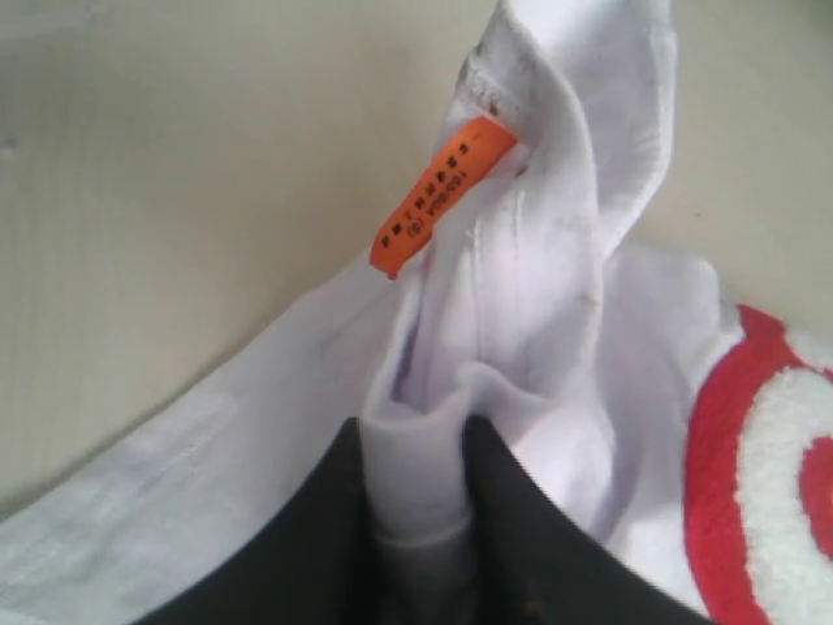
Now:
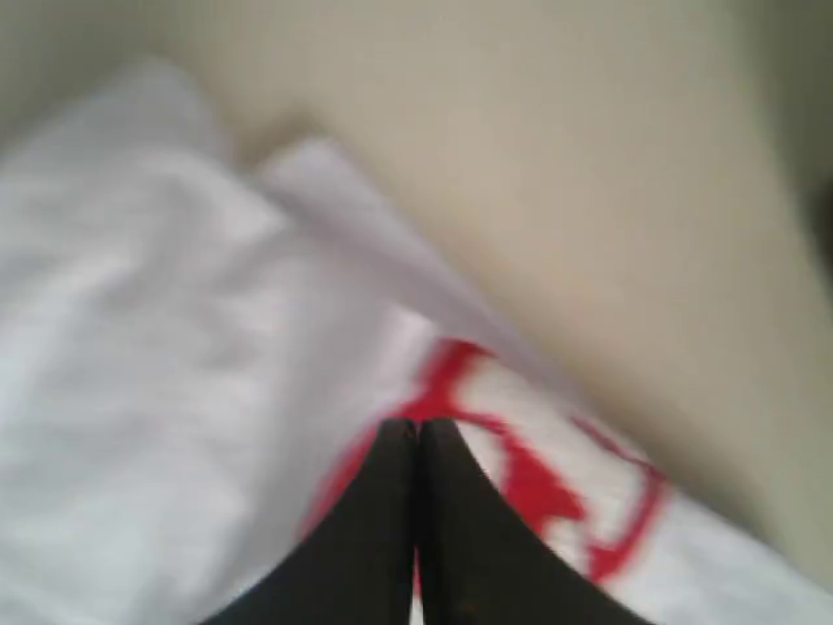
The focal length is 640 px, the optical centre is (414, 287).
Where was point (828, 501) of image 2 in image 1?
out of view
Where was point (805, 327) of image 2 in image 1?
out of view
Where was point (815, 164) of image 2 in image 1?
out of view
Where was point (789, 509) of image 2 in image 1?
out of view
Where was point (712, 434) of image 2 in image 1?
out of view
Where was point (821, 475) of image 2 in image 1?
out of view
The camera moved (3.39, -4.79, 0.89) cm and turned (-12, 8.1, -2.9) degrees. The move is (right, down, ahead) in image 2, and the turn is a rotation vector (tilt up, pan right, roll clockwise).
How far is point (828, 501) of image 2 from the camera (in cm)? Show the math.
Same point in image 1: out of view, so can't triangulate
Depth ~ 25.8 cm
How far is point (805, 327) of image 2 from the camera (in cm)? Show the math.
Same point in image 1: out of view, so can't triangulate
Depth ~ 28.6 cm
